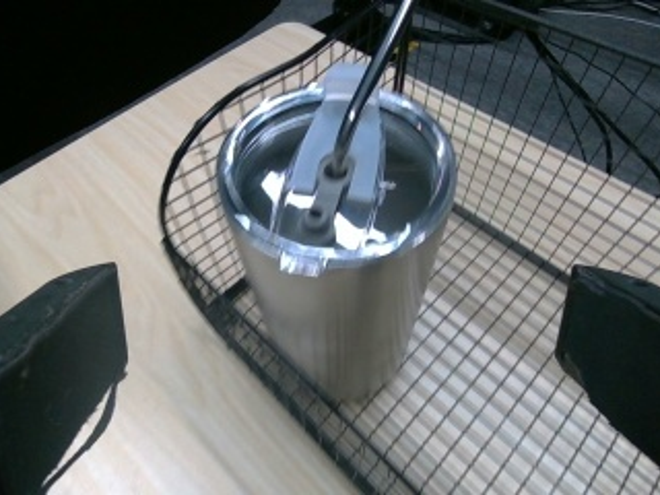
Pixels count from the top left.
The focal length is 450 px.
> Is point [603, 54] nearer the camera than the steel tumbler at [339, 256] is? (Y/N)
N
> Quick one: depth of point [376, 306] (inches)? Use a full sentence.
In camera coordinates, point [376, 306] has a depth of 6.7 in.
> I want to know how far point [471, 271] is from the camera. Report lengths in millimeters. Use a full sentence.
From the lens, point [471, 271] is about 338 mm away.
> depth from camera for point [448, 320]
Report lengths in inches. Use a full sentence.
Point [448, 320] has a depth from the camera of 12.4 in.
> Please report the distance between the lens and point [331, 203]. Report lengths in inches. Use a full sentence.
Measured from the camera, point [331, 203] is 6.3 in away.
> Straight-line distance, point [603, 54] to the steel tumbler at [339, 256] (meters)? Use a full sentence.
Going straight from point [603, 54] to the steel tumbler at [339, 256] covers 1.734 m.
